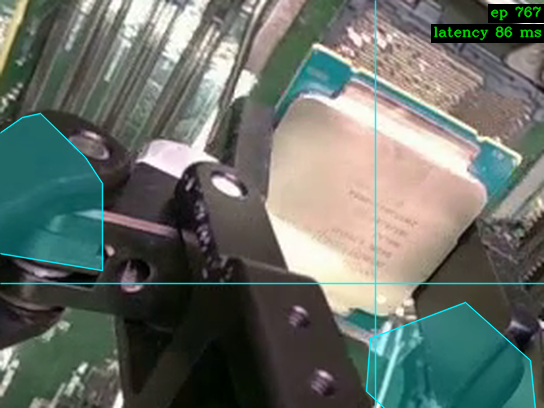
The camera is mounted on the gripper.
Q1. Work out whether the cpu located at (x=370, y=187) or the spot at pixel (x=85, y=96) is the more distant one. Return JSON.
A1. {"answer": "spot at pixel (x=85, y=96)"}

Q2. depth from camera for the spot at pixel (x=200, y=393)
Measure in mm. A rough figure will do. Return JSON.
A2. {"answer_mm": 91}

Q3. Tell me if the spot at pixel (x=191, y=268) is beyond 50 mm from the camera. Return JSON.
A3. {"answer": true}

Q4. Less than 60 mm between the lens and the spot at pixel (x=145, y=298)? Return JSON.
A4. {"answer": false}

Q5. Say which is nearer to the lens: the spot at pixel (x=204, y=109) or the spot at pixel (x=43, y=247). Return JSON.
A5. {"answer": "spot at pixel (x=43, y=247)"}

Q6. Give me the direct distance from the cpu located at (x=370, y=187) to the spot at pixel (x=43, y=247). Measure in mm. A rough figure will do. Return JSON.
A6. {"answer_mm": 65}

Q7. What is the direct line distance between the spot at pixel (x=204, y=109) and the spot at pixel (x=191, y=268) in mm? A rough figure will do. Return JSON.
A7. {"answer_mm": 80}

